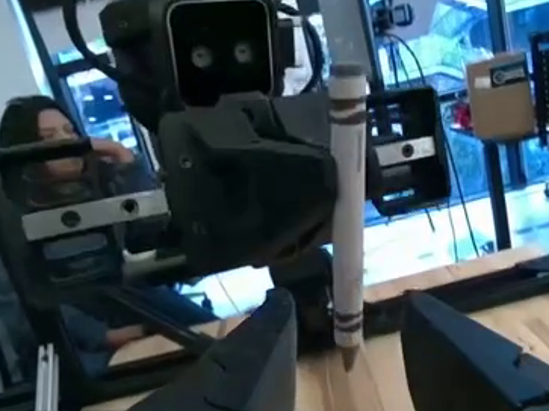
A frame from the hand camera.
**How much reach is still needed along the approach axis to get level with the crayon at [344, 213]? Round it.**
approx. 3 cm

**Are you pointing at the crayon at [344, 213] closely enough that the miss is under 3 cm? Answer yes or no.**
yes

